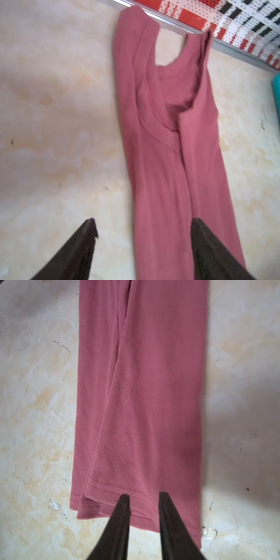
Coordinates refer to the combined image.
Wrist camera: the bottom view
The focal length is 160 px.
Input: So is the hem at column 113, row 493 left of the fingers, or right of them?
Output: left
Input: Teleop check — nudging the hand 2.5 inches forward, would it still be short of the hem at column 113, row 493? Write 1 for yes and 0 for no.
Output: 0
